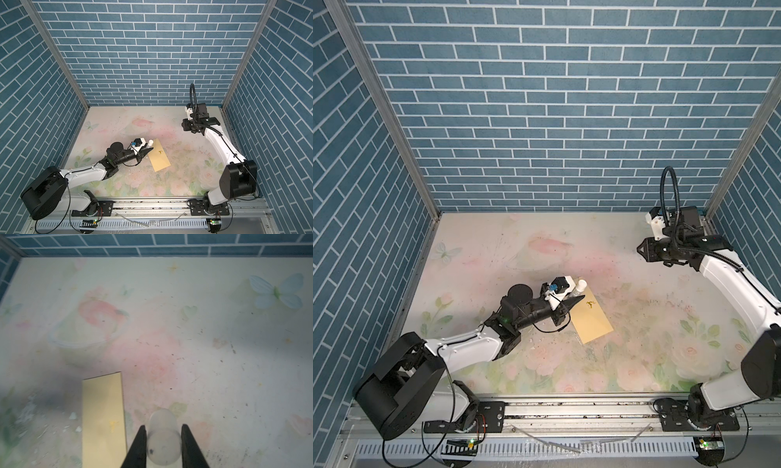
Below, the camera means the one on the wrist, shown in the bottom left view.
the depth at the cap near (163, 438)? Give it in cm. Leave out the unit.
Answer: 8.0
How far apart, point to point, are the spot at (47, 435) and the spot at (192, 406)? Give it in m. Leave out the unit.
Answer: 0.374
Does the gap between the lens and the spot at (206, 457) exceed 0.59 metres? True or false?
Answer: false
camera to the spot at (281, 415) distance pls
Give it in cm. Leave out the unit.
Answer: 23.0
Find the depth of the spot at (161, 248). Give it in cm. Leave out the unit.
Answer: 40.4
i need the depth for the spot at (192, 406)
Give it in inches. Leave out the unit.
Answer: 10.7
